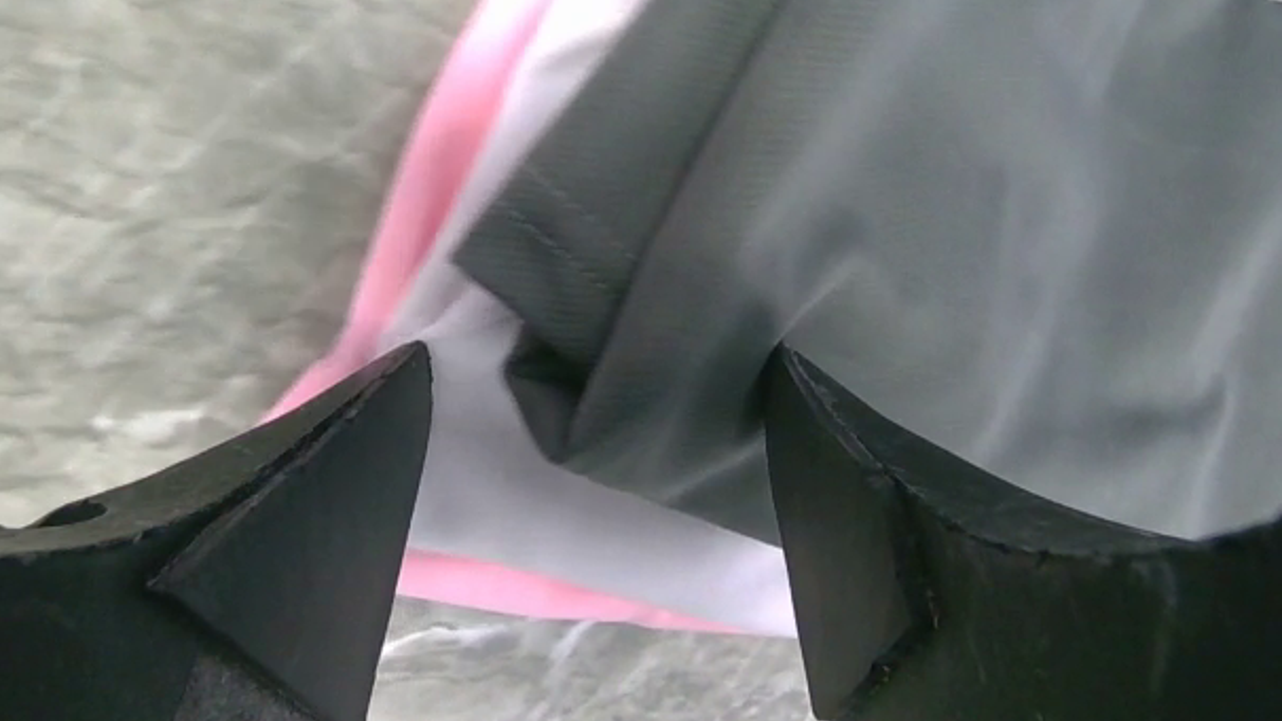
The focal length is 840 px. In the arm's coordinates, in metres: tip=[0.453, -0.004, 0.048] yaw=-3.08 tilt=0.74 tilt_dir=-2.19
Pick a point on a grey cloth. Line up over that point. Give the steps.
Grey cloth: pixel (931, 130)
Spot straight below the gripper: (592, 365)
Offset right in the picture ≈ 0.068 m
Offset up in the picture ≈ 0.038 m
Picture right, in the arm's axes = (cos(yaw), sin(yaw)) = (cos(-3.08), sin(-3.08)) = (-0.998, -0.062)
Picture up, in the arm's axes = (-sin(yaw), cos(yaw)) = (0.062, -0.998)
Move = offset right × picture right + offset up × picture up = 0.068 × (-0.998, -0.062) + 0.038 × (0.062, -0.998) = (-0.066, -0.042) m
New position = tip + move = (0.453, -0.004) + (-0.066, -0.042) = (0.387, -0.046) m
Length of the move = √((-0.066)² + (-0.042)²) = 0.078 m
Lined up already (within 0.02 m)? 0.078 ≥ 0.02, so no
